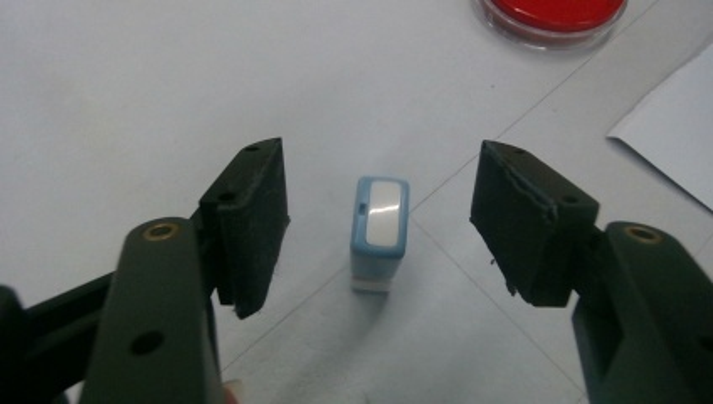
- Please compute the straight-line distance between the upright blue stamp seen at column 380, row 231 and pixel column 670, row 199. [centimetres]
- Roughly 14.7 centimetres
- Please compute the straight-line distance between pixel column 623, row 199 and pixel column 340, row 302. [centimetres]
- Roughly 13.0 centimetres
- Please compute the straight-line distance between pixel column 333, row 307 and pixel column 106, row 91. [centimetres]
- Roughly 15.6 centimetres
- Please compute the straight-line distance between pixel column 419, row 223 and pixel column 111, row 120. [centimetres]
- Roughly 15.4 centimetres
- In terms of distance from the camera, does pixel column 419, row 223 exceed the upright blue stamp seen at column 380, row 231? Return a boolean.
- True
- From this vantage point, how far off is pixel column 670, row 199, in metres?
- Roughly 0.159 metres
